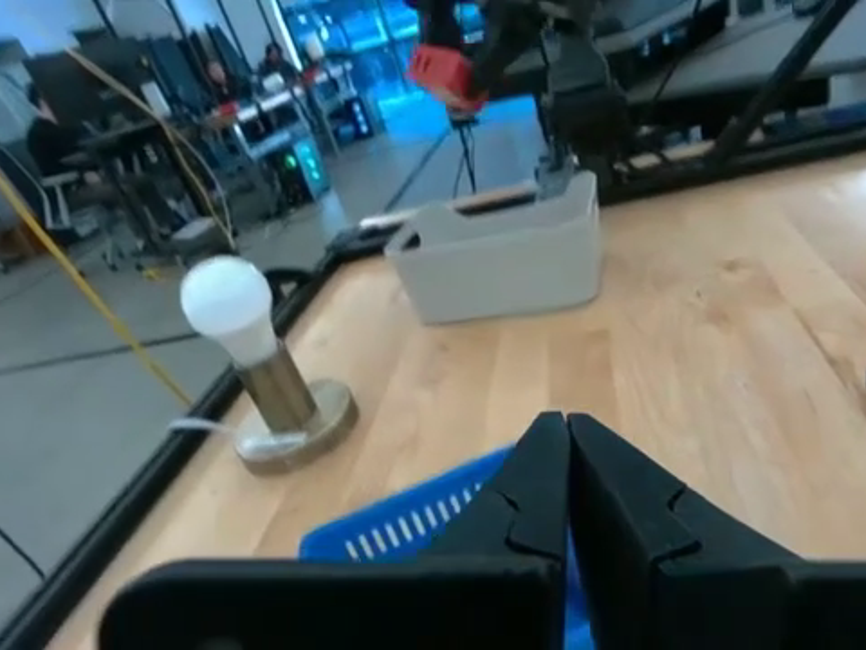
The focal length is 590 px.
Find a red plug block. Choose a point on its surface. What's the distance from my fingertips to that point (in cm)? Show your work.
Where the fingertips would meet: at (562, 433), depth ≈ 11.0 cm
Red plug block: at (441, 69), depth ≈ 47.5 cm
Ahead = object depth - fingertip depth = 47.5 - 11.0 = 36.5 cm
Right of the fingertips ≈ -6.5 cm
Down from the fingertips ≈ -23.2 cm
Total distance = √(ahead² + right² + down²) = √(36.5² + (-6.5)² + (-23.2)²) = 43.7 cm
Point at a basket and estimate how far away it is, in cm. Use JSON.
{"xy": [385, 531], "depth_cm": 29.7}
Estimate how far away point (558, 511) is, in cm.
6.9
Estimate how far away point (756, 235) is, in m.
0.564
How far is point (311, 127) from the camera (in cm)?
494.3
